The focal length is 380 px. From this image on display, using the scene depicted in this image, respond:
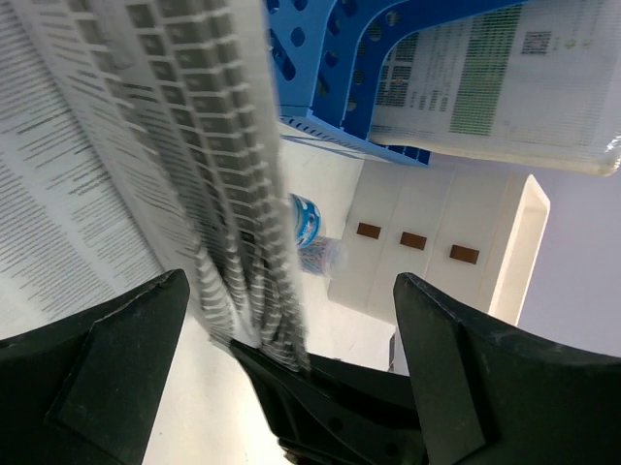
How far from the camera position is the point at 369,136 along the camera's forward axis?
0.414 m

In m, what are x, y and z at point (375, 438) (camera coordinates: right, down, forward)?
(0.040, 0.112, 0.209)

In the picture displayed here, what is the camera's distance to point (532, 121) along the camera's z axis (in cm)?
33.8

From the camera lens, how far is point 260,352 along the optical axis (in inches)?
9.20

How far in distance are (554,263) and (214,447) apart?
670mm

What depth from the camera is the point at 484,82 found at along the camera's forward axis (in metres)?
0.356

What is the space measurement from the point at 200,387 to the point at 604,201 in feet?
2.231

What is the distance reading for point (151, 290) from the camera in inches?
4.64

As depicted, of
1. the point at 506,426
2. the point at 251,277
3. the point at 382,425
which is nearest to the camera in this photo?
the point at 506,426

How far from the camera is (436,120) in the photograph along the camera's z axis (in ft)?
1.248

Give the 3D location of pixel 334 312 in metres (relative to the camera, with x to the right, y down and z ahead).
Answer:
(0.057, 0.140, 0.698)

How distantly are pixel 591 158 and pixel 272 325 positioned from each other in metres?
0.305

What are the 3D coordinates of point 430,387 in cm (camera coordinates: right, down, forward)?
(3.6, 4.3, 10.7)

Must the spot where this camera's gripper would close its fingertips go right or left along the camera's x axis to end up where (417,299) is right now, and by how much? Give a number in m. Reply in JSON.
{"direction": "right", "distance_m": 0.041}

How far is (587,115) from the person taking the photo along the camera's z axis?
317 millimetres

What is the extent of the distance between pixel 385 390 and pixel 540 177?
597mm

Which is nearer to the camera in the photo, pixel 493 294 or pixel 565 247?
pixel 493 294

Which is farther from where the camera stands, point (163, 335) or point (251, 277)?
point (251, 277)

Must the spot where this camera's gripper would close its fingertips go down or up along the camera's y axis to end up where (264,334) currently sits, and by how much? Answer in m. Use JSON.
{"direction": "down", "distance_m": 0.039}

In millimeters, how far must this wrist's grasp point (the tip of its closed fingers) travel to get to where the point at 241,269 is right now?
37

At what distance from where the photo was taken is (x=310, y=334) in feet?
2.107

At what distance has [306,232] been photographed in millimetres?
441

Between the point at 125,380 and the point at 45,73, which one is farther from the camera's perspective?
the point at 45,73

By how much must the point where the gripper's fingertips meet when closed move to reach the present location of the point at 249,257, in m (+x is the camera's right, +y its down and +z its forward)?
(-0.019, -0.007, 0.024)

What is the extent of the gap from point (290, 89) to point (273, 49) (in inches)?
1.60

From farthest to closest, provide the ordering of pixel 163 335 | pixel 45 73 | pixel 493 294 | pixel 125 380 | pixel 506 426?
pixel 493 294 > pixel 45 73 > pixel 163 335 > pixel 125 380 > pixel 506 426

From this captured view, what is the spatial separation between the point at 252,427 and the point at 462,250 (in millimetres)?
402
